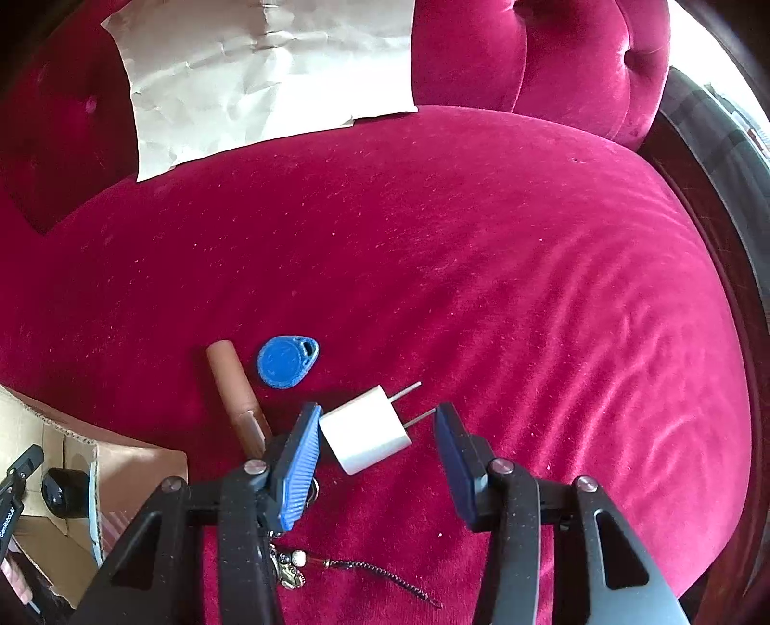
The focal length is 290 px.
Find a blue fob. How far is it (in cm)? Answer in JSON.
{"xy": [288, 362], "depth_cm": 14.3}
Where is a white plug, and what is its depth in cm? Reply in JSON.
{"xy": [365, 431], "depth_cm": 11.0}
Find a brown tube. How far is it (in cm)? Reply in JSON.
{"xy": [236, 392], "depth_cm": 12.9}
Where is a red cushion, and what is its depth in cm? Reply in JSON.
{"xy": [506, 269], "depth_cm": 16.4}
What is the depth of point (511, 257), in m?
0.167
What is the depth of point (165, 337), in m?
0.151
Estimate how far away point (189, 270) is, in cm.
16.7
